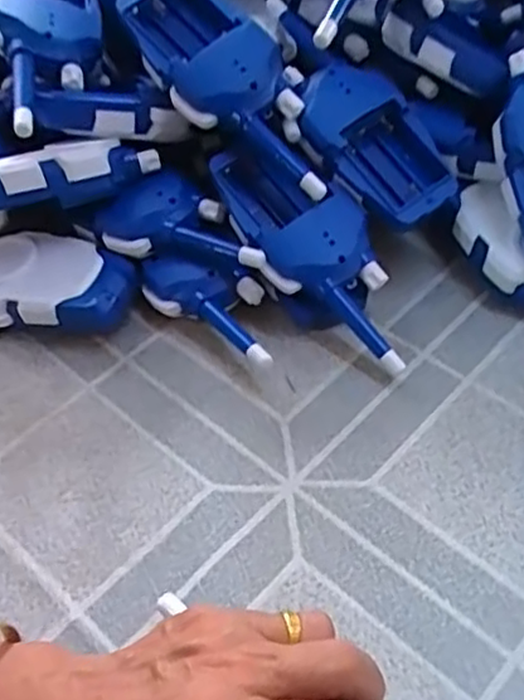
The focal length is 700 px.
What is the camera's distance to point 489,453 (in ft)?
1.19

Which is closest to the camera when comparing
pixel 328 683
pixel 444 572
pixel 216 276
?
pixel 328 683

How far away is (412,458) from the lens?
14.36 inches

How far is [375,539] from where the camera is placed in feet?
1.12

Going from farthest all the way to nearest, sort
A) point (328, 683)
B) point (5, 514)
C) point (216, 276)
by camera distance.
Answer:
1. point (216, 276)
2. point (5, 514)
3. point (328, 683)

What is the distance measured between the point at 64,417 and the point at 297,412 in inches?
5.20

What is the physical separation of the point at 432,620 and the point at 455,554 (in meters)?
0.04

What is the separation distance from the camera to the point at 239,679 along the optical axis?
0.809 ft

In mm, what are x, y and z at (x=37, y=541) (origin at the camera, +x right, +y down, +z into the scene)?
(-113, 97, 354)

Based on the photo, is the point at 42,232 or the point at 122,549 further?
the point at 42,232

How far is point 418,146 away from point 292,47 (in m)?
0.10

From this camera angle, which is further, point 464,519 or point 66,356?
point 66,356

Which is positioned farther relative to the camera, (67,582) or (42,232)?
(42,232)

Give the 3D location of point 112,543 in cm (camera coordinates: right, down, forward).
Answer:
(-7.5, 9.8, 35.3)

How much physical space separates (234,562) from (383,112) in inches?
10.20

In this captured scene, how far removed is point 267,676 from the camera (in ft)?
0.81

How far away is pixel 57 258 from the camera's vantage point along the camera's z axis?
1.419 feet

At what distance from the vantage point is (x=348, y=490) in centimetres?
35.7

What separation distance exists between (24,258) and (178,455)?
157mm

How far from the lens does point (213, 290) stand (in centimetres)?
41.5

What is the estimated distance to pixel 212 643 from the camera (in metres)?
0.26

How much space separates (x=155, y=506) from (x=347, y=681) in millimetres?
147

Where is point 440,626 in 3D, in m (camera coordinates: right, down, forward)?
(0.082, 0.127, 0.310)
